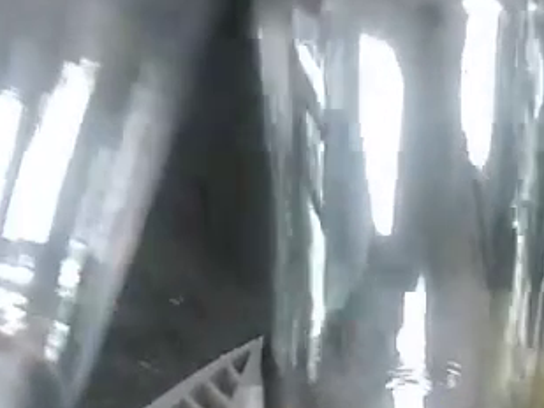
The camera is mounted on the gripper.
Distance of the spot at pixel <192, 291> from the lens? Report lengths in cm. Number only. 14.8
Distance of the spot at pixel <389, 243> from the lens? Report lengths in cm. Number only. 10.1
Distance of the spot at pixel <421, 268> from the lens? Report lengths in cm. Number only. 10.1
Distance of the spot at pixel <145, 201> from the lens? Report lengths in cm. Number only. 14.4
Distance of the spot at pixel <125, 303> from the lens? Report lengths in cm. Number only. 15.1
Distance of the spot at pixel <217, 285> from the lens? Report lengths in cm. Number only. 14.7
